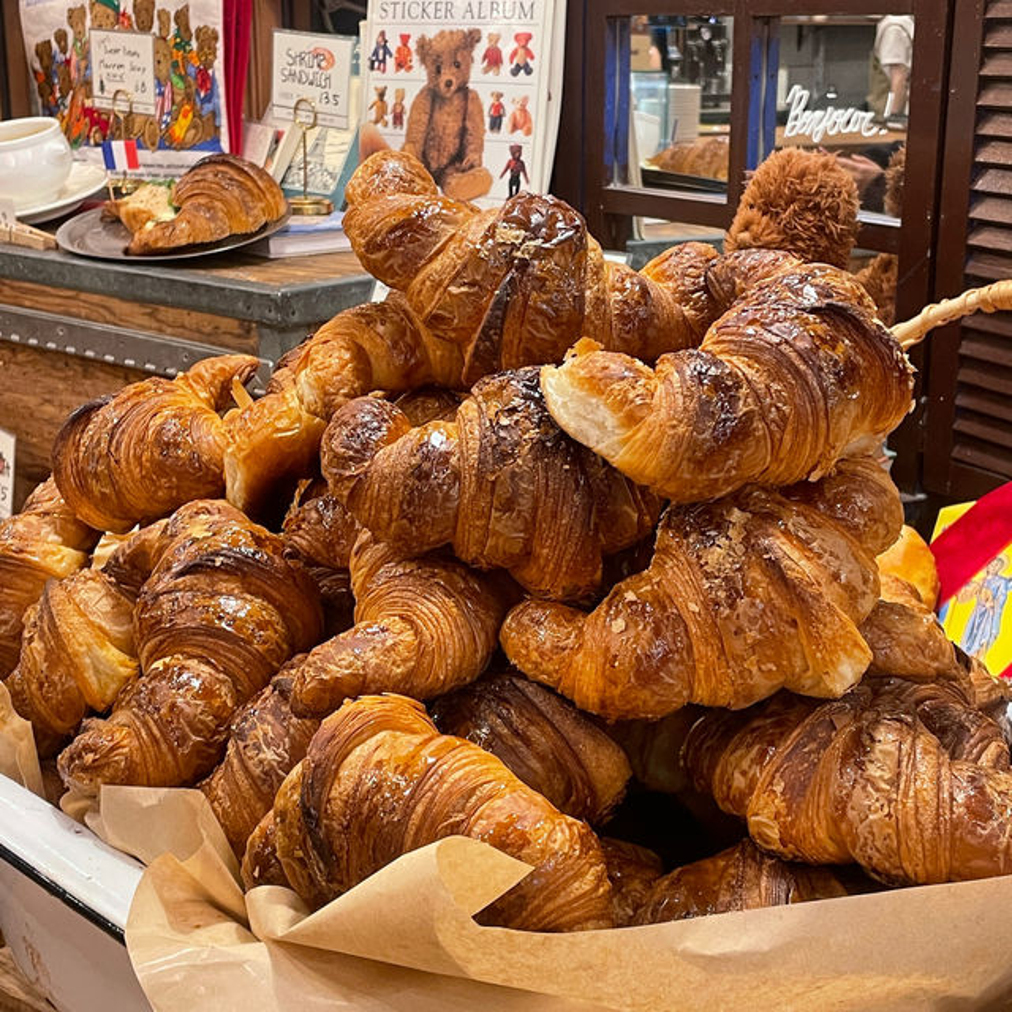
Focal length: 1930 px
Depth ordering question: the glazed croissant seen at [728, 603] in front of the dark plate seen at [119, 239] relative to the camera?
Yes.
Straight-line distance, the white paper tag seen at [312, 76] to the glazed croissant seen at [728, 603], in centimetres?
93.1 centimetres.
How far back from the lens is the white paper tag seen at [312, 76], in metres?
1.636 metres.
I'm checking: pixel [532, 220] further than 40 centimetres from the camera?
Yes.
